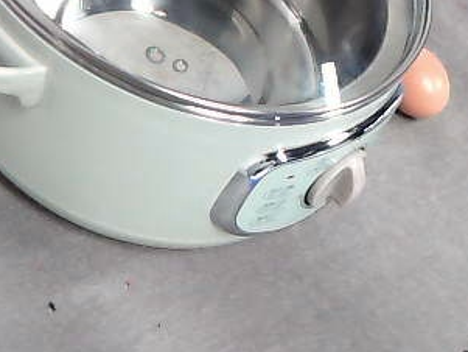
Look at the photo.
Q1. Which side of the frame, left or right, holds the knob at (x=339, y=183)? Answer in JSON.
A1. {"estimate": "right"}

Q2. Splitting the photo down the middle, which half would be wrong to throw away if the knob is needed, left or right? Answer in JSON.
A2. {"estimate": "right"}

